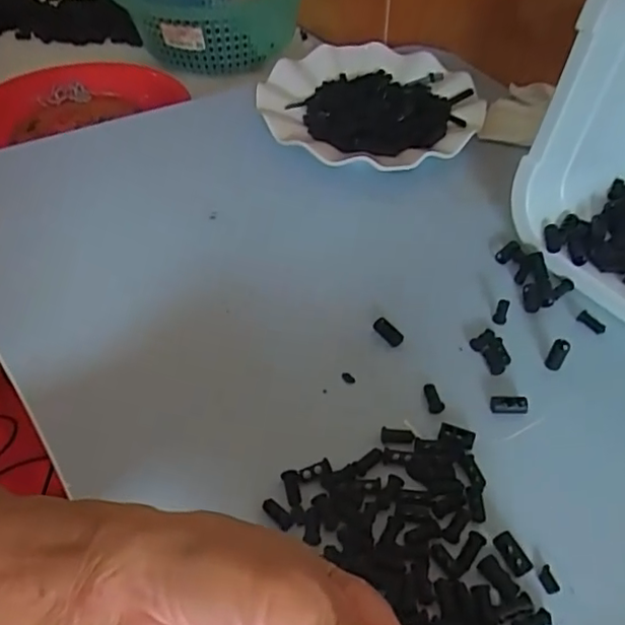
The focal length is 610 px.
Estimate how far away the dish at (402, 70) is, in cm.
51.4
